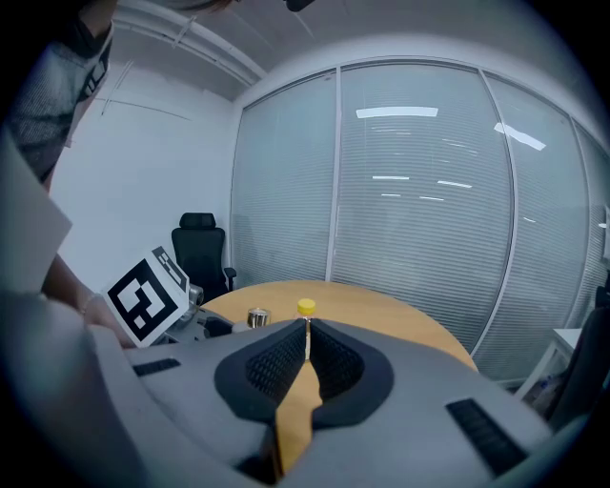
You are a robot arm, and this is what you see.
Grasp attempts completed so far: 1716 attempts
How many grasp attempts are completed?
1716 attempts
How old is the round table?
The photo can't show how old the table is.
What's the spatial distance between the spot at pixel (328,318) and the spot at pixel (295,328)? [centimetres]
The distance separating the spot at pixel (328,318) and the spot at pixel (295,328) is roughly 48.5cm.
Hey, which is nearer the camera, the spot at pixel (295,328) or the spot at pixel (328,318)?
Measured from the camera, the closer of the spot at pixel (295,328) and the spot at pixel (328,318) is the spot at pixel (295,328).
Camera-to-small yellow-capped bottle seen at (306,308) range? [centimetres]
From where the picture was taken, the small yellow-capped bottle seen at (306,308) is about 30.4cm away.
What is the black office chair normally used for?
It is normally used for sitting on, usually at a desk or table.
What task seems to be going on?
Gripping a small yellow-topped object
